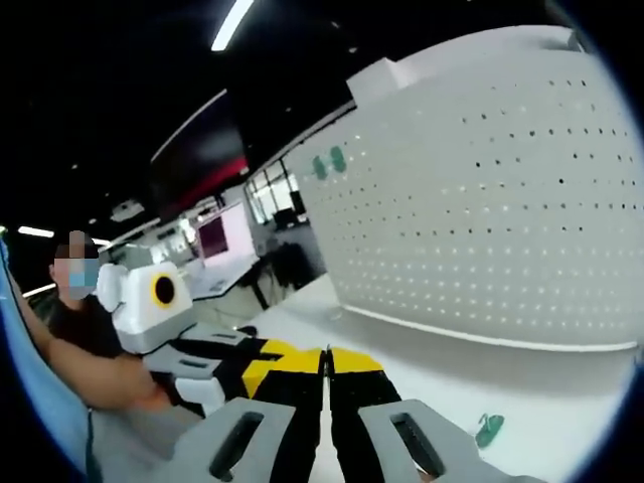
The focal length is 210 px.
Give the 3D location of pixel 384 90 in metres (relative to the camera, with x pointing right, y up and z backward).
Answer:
(0.733, 1.983, -2.049)

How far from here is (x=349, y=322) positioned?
1.433 feet

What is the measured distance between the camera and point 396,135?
23.7 centimetres

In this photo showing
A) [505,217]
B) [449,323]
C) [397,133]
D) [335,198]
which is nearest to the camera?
[505,217]

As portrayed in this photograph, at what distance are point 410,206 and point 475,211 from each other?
0.092 m

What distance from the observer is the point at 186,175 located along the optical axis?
2.214ft

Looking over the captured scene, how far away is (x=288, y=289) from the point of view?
2902mm

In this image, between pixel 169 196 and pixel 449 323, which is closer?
pixel 449 323

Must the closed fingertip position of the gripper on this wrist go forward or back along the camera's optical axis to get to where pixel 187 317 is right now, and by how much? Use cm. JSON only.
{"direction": "forward", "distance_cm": 2.6}

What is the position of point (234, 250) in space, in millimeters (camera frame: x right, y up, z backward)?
(-372, -5, -818)

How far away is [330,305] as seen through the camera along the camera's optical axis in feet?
1.749

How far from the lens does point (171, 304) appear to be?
13.6 centimetres

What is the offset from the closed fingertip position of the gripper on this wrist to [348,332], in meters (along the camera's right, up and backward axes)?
(0.034, -0.113, -0.277)

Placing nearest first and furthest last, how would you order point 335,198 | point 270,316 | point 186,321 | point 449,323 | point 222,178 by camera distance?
point 186,321, point 449,323, point 335,198, point 270,316, point 222,178

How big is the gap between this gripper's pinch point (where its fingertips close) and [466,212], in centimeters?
20.3

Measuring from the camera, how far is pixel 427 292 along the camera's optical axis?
0.302 m

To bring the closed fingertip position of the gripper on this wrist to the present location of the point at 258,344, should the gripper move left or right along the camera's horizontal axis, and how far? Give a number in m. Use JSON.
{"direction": "left", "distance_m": 0.063}

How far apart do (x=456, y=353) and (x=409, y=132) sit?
0.318 metres

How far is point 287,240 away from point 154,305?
2815mm

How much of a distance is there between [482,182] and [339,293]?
380mm

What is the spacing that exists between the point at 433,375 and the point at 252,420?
282 millimetres

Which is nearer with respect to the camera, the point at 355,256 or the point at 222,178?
the point at 355,256

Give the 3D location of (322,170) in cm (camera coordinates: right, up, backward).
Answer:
(-0.6, 14.1, -36.6)

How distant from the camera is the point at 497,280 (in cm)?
20.5

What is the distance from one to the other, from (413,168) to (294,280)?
270.6cm

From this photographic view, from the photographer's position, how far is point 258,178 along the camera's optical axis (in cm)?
520.8

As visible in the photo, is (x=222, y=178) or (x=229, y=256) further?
(x=229, y=256)
